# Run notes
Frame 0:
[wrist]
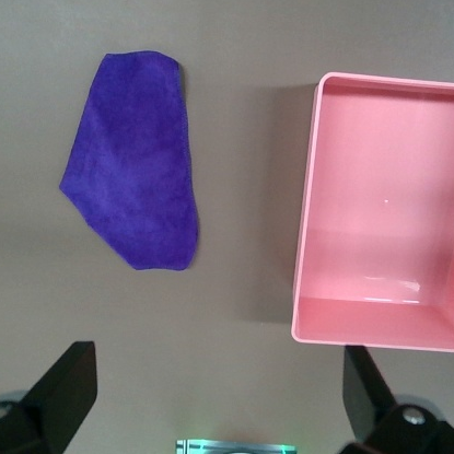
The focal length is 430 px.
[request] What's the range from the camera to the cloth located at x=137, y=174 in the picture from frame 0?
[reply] ~55.9 centimetres
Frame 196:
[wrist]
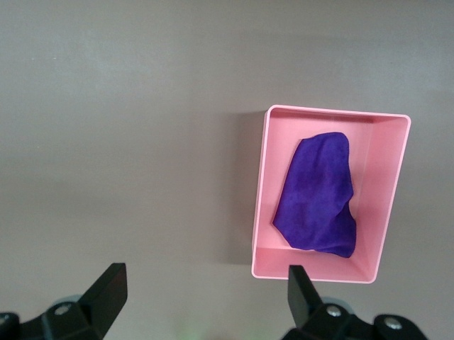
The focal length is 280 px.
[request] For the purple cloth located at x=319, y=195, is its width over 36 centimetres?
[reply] no
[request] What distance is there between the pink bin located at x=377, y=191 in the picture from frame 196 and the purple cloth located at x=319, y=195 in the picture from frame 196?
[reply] ~10.8 centimetres
